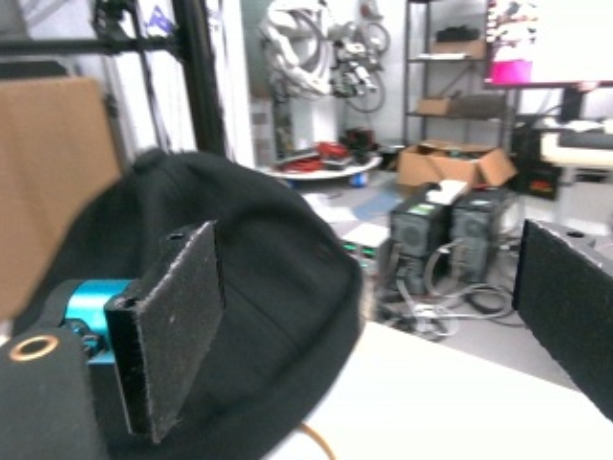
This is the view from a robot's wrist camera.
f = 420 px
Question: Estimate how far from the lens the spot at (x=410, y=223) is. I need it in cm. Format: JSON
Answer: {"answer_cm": 157.3}

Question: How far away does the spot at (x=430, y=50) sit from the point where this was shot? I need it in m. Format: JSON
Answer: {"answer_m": 3.052}

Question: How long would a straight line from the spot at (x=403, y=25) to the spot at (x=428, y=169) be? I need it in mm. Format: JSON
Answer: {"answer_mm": 1255}

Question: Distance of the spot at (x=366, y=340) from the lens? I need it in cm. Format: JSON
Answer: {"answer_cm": 50.7}

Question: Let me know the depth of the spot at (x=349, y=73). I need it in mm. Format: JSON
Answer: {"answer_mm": 2920}

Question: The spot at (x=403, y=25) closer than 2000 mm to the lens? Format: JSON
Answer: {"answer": false}

